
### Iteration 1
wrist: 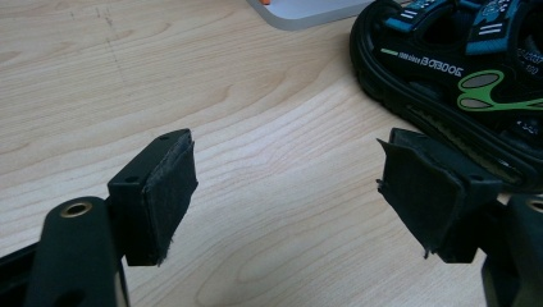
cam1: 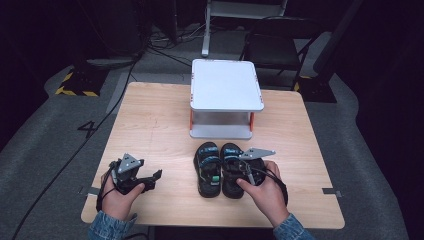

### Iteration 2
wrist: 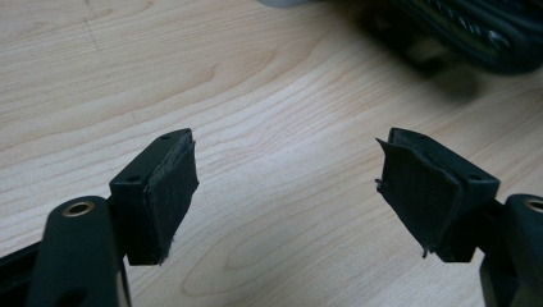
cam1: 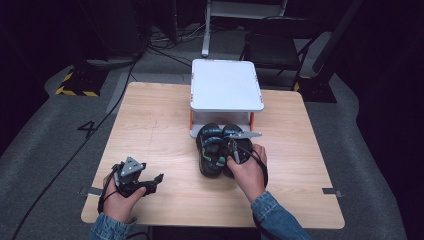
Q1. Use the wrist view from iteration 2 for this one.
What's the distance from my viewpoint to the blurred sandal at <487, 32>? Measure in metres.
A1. 0.158

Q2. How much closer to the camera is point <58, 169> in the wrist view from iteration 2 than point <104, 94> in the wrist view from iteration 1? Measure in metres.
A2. 0.051

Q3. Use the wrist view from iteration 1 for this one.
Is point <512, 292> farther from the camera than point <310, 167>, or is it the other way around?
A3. point <310, 167>

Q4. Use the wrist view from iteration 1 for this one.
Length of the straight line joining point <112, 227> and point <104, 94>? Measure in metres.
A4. 0.166

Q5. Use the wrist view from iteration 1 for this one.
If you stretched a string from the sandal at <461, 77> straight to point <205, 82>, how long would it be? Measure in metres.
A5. 0.179

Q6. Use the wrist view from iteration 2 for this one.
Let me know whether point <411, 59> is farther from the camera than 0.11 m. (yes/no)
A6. yes

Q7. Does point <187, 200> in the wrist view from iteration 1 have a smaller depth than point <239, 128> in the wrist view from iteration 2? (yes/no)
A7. yes

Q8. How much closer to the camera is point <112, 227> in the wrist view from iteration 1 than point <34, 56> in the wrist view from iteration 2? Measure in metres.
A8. 0.122

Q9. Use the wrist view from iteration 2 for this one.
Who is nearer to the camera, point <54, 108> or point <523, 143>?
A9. point <54, 108>

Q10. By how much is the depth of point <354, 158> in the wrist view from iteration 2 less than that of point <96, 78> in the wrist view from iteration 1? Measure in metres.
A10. 0.033

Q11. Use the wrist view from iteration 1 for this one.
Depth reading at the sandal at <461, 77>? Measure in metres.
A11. 0.178

